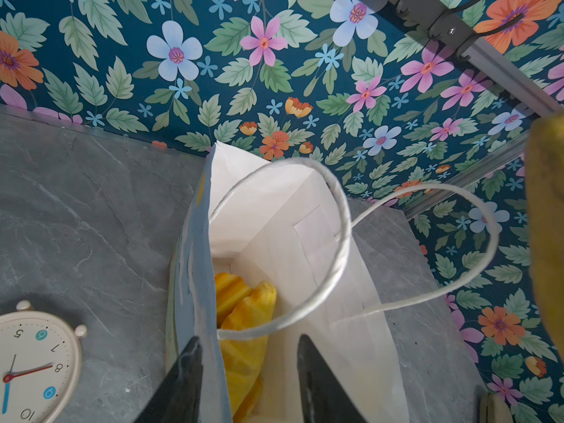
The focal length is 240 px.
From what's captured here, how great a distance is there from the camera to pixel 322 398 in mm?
66

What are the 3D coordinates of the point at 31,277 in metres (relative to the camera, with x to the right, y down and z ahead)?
(-0.334, 0.082, 0.274)

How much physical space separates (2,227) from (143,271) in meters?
0.194

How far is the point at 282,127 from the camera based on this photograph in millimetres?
540

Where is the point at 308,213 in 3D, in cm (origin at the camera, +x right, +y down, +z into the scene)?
(2.6, 0.2, 25.8)

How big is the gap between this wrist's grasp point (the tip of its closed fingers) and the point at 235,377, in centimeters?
17.2

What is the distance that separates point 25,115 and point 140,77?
0.751 feet

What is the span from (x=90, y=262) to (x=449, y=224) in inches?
37.76

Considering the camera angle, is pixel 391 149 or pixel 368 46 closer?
pixel 368 46

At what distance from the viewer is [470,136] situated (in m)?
0.674

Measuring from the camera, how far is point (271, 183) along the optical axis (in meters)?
0.253

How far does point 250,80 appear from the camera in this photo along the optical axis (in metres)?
0.442

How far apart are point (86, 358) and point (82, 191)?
0.794ft

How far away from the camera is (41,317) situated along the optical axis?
239mm

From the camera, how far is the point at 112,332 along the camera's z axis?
0.967 feet

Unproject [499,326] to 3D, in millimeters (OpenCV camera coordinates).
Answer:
(564, 283, 698)

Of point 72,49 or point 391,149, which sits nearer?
point 72,49

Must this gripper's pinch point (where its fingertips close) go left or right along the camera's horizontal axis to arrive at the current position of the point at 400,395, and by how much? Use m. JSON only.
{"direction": "right", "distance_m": 0.092}

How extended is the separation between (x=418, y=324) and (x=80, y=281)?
0.724m

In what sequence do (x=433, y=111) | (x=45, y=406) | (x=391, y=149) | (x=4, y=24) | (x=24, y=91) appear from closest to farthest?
(x=45, y=406) < (x=4, y=24) < (x=24, y=91) < (x=433, y=111) < (x=391, y=149)

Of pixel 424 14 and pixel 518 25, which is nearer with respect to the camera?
pixel 424 14

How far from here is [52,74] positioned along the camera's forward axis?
35.7cm

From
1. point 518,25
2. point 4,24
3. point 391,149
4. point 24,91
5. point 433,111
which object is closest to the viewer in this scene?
point 4,24

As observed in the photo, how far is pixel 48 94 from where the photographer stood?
0.378m

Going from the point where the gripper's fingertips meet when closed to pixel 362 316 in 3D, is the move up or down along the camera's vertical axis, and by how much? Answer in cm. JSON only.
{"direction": "down", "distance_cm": 2.9}

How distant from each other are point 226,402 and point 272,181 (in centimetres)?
18.1

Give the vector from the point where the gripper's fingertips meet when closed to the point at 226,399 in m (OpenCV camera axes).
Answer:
(-0.015, 0.035, 0.020)
